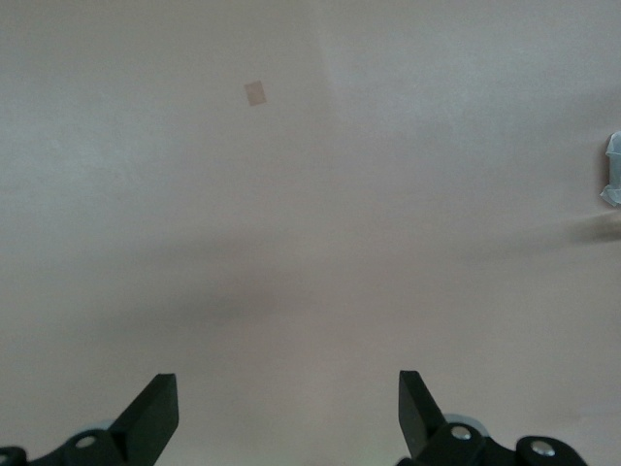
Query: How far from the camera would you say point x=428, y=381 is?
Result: That's 23.6 in.
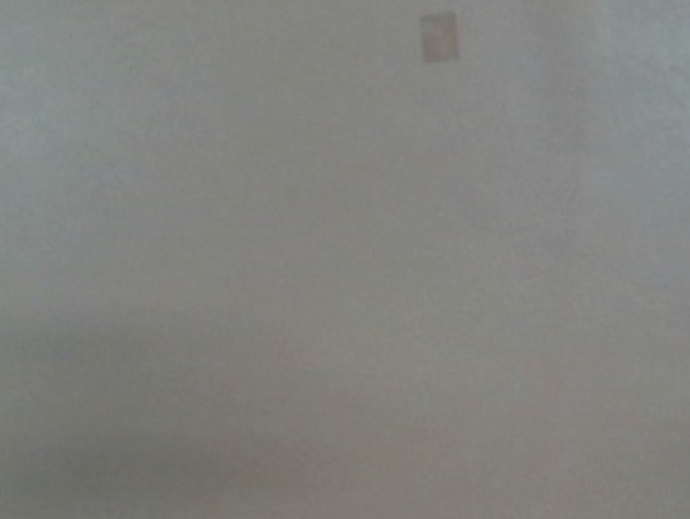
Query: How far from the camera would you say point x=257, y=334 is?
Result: That's 22.7 in.
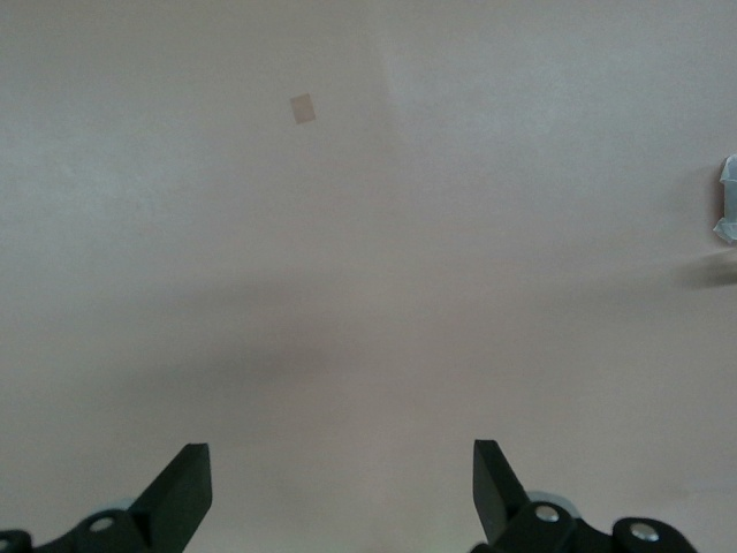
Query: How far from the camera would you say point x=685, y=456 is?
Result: That's 23.5 in.
